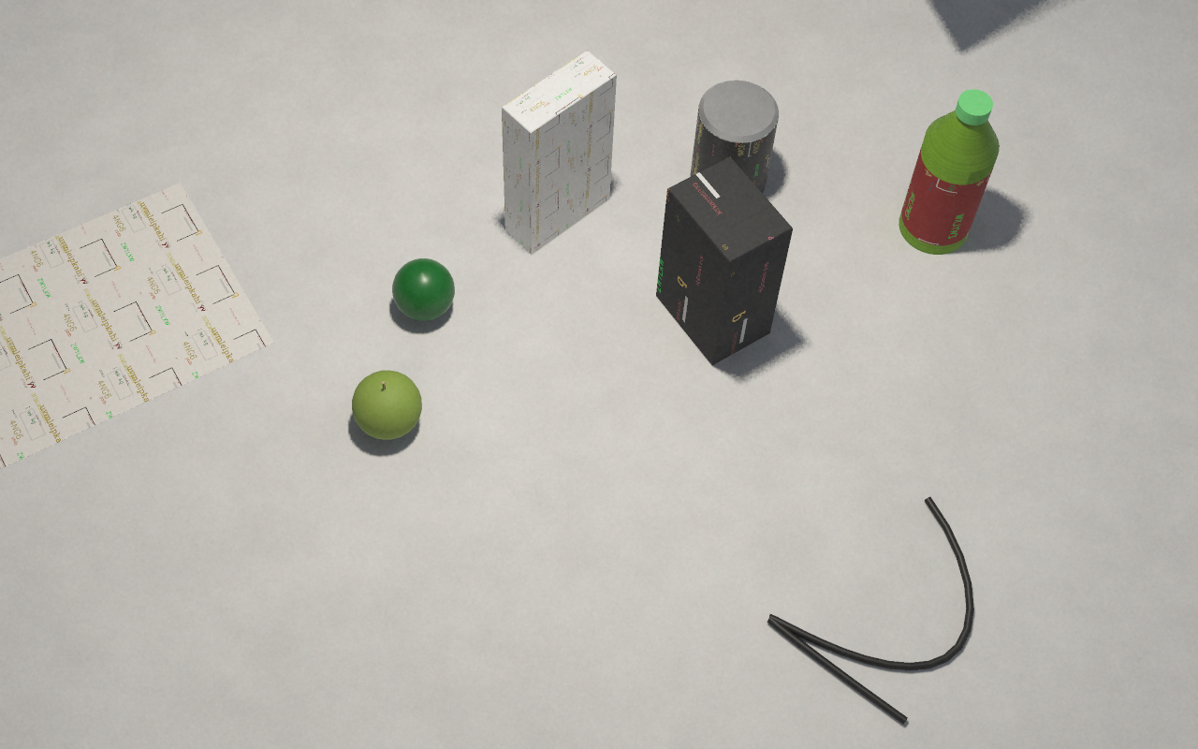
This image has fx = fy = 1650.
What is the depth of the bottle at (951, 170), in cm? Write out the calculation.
True size ~ 6.5 cm
Opposite edges: (917, 159), (986, 182)
Size in pixels = sqrt((986 - 917)**2 + (182 - 159)**2) = 73 px
Distance = focal length * true size / size in pixels = 1650 * 6.5 / 73 = 146.9 cm
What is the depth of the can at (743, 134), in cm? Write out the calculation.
True size ~ 7.1 cm
Opposite edges: (697, 126), (773, 140)
Size in pixels = sqrt((773 - 697)**2 + (140 - 126)**2) = 77 px
Distance = focal length * true size / size in pixels = 1650 * 7.1 / 77 = 152.1 cm
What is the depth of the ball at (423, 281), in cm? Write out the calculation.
True size ~ 5.5 cm
Opposite edges: (423, 258), (423, 320)
Size in pixels = 320 - 258 = 62 px
Distance = focal length * true size / size in pixels = 1650 * 5.5 / 62 = 146.4 cm
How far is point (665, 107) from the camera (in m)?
1.66
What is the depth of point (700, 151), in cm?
154.6
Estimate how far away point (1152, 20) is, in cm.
174.2
